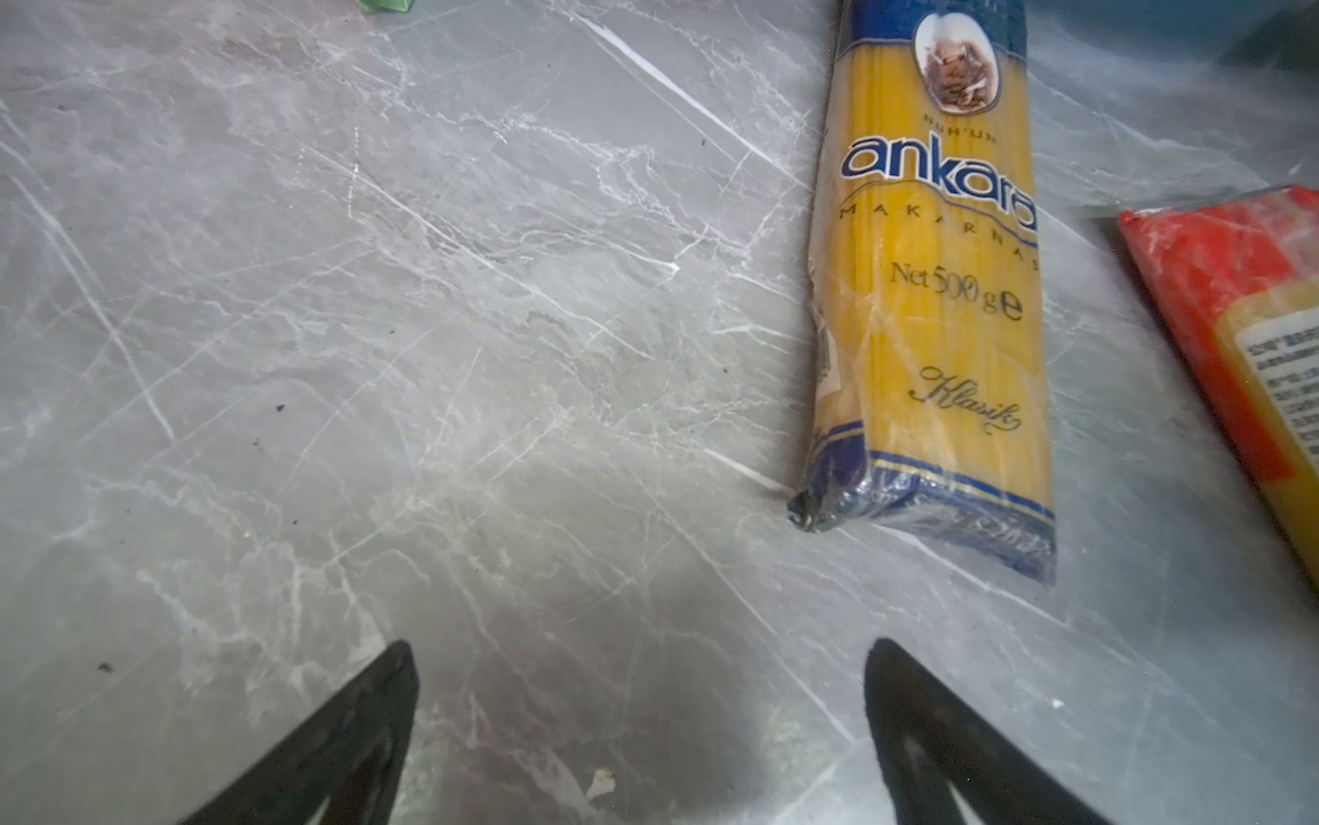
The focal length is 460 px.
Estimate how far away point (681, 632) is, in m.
0.14
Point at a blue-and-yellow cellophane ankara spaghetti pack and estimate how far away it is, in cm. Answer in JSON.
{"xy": [927, 456], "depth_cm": 12.1}
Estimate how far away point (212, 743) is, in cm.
11.9
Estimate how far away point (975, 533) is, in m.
0.13
